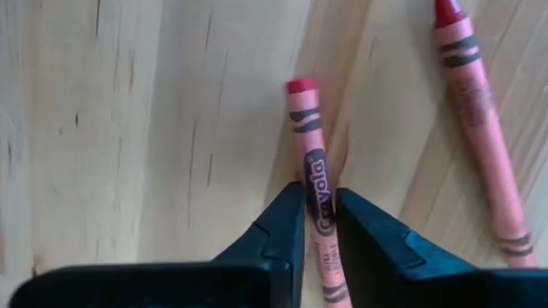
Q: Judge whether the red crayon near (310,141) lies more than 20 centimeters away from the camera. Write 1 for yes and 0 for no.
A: 0
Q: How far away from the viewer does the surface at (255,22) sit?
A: about 10.0 centimeters
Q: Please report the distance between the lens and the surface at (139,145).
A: about 12.2 centimeters
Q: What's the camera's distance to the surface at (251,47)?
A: about 10.3 centimeters
